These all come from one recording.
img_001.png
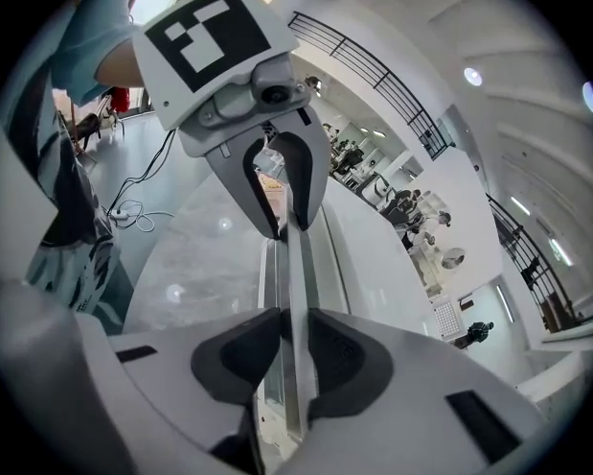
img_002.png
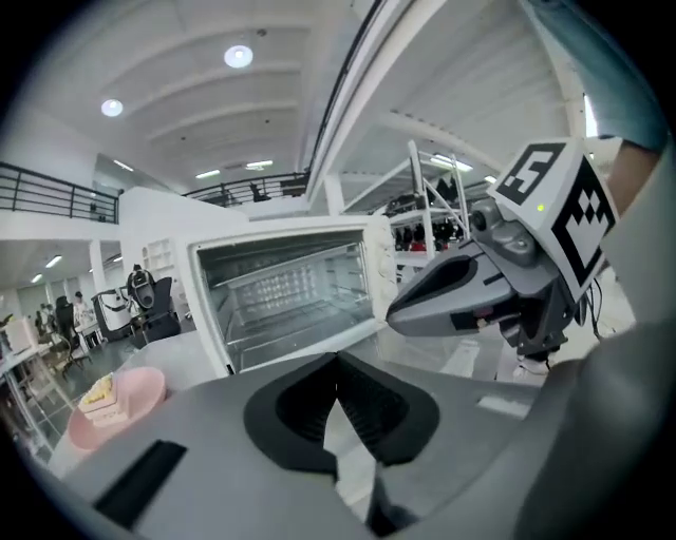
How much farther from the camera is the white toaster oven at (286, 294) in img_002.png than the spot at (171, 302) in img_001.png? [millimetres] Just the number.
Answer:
284
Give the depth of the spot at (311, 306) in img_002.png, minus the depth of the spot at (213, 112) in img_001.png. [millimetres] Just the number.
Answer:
447
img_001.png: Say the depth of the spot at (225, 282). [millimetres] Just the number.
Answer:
286
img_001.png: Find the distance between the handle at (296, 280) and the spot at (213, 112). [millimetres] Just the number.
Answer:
140
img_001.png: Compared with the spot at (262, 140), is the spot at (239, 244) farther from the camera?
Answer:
yes
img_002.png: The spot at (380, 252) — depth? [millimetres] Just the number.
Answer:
349
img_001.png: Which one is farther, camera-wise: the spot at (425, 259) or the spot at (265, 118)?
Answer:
spot at (425, 259)
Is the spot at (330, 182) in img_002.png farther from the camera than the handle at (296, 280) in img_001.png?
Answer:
yes
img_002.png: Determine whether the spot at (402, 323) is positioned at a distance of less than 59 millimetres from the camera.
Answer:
no
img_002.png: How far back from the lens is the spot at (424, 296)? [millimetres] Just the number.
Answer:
108
